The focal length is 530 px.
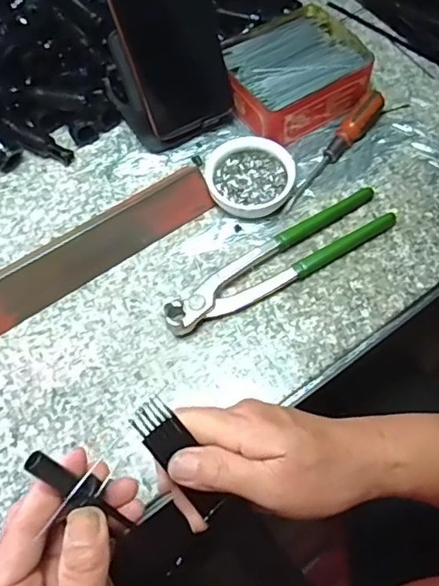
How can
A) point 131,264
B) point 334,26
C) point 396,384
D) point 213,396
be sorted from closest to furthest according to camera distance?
point 213,396 < point 131,264 < point 334,26 < point 396,384

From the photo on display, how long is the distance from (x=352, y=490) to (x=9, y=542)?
168mm

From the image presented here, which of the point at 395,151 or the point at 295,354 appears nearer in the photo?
the point at 295,354

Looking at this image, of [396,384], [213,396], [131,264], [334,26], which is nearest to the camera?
[213,396]

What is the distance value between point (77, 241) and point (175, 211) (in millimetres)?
81

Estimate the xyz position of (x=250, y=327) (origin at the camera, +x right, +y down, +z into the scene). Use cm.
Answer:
(2.4, 2.5, 40.2)

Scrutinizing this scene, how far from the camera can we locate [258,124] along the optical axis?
18.21 inches

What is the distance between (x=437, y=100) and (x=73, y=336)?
39.7 cm

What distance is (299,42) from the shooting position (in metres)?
0.485

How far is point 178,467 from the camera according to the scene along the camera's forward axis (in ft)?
0.961

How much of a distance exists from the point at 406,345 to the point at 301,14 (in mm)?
622

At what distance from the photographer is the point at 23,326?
0.418 metres

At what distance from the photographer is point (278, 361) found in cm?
38.8

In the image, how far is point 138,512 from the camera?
28.7 centimetres

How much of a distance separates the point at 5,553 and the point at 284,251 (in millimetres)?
270

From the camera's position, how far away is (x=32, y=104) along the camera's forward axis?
0.491m

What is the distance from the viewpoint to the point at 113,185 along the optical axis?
472 mm

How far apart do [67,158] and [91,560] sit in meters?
0.338

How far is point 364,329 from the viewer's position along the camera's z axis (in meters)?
0.395

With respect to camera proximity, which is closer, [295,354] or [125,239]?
[295,354]

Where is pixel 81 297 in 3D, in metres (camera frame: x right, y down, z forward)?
(-0.104, 0.002, 0.426)

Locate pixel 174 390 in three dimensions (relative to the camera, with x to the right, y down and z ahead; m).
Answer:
(-0.030, 0.067, 0.387)
